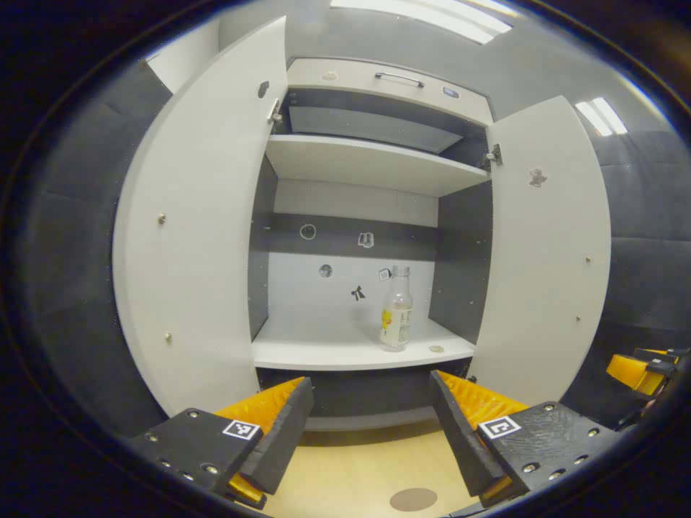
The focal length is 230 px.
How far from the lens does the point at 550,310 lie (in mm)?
260

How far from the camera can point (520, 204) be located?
347mm

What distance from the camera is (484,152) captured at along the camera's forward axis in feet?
1.445

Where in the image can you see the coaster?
(413, 498)

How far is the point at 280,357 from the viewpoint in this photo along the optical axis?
39.4cm

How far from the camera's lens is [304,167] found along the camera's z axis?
0.520 meters

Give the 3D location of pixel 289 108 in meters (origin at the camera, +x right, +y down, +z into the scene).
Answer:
(-0.149, -0.427, 0.447)

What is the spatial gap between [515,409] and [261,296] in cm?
56.2

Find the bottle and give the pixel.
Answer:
(396, 309)

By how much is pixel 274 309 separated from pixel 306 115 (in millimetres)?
617

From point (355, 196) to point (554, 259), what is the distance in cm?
55.0

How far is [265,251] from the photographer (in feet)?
1.931

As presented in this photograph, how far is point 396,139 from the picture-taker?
1.965ft

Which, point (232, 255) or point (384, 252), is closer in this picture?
point (232, 255)

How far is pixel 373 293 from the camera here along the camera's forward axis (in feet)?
2.218

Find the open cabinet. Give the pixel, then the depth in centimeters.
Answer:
[370,165], 49.1 centimeters

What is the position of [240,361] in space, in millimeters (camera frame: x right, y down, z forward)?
(-169, 180, 301)

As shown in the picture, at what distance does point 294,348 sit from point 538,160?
658mm

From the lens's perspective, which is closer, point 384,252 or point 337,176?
point 337,176

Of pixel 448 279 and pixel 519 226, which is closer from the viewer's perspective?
pixel 519 226
